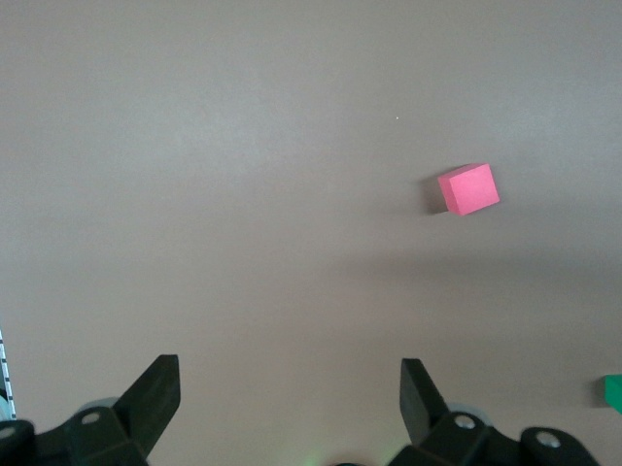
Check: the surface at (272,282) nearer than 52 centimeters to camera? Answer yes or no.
no

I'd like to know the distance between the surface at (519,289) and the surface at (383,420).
33.7 centimeters

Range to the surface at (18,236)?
66.0 centimeters

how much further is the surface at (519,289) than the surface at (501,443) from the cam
52.7 centimeters

